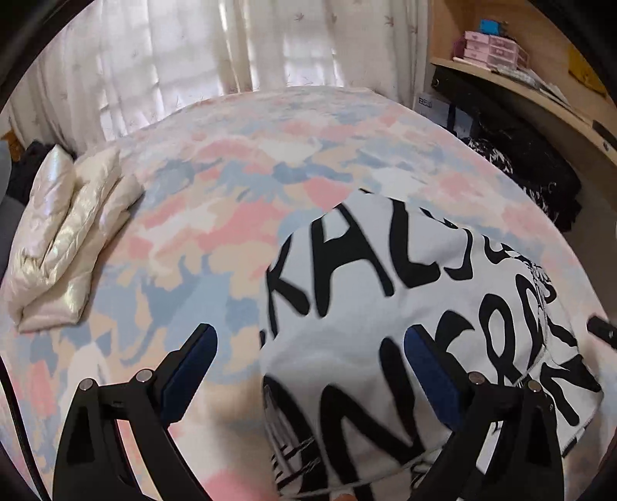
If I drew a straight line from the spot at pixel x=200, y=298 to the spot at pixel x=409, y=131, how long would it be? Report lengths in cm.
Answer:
Around 55.7 cm.
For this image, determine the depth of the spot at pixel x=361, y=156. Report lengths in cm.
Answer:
Around 39.1 cm.
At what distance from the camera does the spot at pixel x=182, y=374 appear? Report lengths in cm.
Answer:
Around 7.3 cm.
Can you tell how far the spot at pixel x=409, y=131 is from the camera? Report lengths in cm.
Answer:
Around 47.6 cm.
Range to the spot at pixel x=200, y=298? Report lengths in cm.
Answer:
Around 21.6 cm.
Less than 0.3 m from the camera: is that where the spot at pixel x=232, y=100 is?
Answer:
No.
